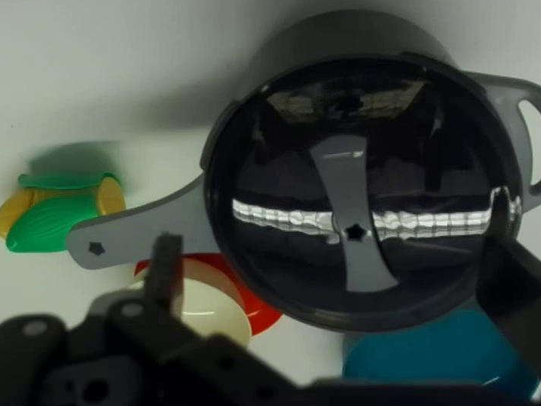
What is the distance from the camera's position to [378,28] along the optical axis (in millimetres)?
224

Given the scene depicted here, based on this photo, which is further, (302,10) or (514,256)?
(302,10)

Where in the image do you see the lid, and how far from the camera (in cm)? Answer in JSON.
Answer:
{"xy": [284, 151], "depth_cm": 19.8}

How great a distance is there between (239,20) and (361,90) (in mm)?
103

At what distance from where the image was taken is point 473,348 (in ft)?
1.232

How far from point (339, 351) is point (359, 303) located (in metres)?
0.173

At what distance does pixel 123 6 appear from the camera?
26.1 centimetres

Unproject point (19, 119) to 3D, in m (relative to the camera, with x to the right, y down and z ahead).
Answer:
(-0.138, -0.046, 0.296)

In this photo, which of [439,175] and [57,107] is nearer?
[439,175]

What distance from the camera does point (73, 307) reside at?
0.377m

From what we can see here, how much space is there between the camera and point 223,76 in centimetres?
28.0

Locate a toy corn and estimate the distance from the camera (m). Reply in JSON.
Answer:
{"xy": [57, 217], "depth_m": 0.278}

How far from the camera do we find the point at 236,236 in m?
0.220

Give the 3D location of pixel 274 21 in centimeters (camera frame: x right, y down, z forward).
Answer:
(0.2, -8.6, 26.4)

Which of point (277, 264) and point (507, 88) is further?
point (277, 264)

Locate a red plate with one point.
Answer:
(263, 316)

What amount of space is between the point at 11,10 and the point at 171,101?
9.0 cm

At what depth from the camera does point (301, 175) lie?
20.1cm

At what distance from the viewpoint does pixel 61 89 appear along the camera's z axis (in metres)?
0.285

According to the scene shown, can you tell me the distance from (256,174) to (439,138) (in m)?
0.064

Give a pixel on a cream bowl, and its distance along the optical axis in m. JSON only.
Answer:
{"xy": [210, 307], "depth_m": 0.310}
